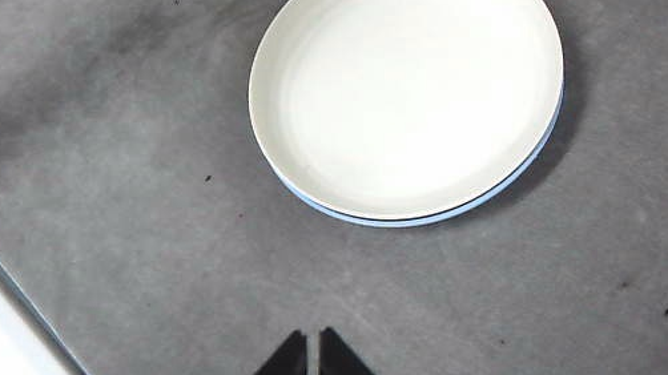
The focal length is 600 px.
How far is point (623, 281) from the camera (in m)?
0.333
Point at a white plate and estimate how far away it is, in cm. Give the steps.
Pixel: (409, 79)
Edge pixels: (249, 85), (563, 85)
Size in pixels = 563 - 249 = 314 px
Actual size ≈ 20.4 cm
Depth = focal length * actual size / size in pixels = 600 * 20.4 / 314 = 39.0 cm
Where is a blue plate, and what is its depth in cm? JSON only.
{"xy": [499, 188], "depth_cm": 35.6}
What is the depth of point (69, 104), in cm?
51.1
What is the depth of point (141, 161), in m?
0.465
